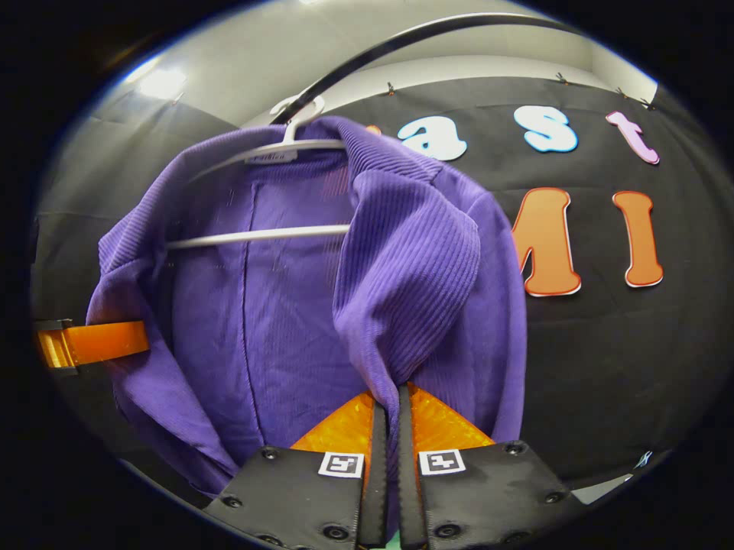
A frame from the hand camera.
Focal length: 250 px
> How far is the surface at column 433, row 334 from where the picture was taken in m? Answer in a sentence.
It's 0.122 m away.
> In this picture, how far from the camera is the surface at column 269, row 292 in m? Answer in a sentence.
It's about 0.193 m away.
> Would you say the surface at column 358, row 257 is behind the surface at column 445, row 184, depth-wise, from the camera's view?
No
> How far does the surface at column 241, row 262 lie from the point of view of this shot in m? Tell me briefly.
Around 0.199 m.
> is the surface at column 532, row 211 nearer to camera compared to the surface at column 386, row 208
No
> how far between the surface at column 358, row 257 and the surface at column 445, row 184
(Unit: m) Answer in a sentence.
I'd say 0.129 m.
